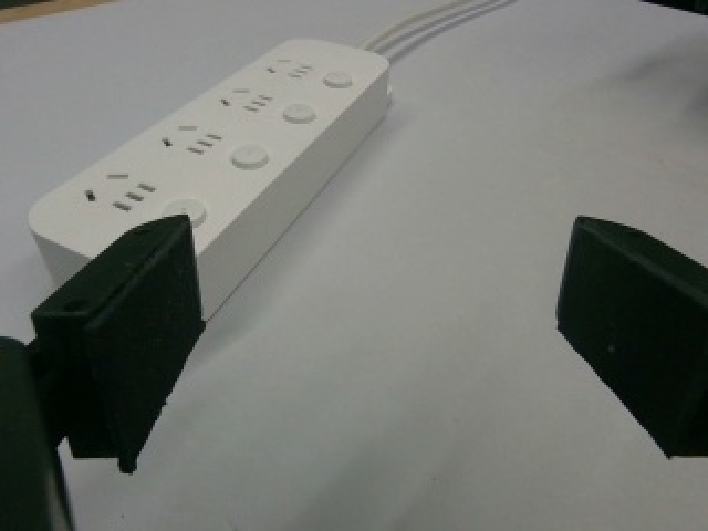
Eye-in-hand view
(1) Compute the depth of pixel (667, 401) in camera coordinates.
A) 45 mm B) 74 mm C) 123 mm
Solution: B)
(2) Checking: how far is pixel (503, 233) from my camera right now?
A) 464 mm B) 671 mm C) 321 mm D) 222 mm
Solution: D)
(3) What is the distance between pixel (503, 233) and pixel (27, 242), measured point to point?
A) 208 mm B) 44 mm C) 455 mm D) 95 mm
Solution: A)
(4) Depth reading at pixel (494, 271)?
A) 316 mm B) 131 mm C) 490 mm D) 203 mm
Solution: D)
(5) Find which of pixel (467, 171) and pixel (299, 401) lies farther from the camera.
A) pixel (299, 401) B) pixel (467, 171)
Solution: B)
(6) Please compute the straight-line distance between pixel (667, 401) and pixel (439, 235).
A) 76 mm B) 148 mm
Solution: B)
(7) Where along the depth axis is pixel (439, 235), counting from the camera?
A) 218 mm B) 355 mm
Solution: A)
(8) Tell me the distance between the camera and pixel (27, 242).
A) 723 mm B) 201 mm C) 106 mm D) 381 mm
Solution: B)
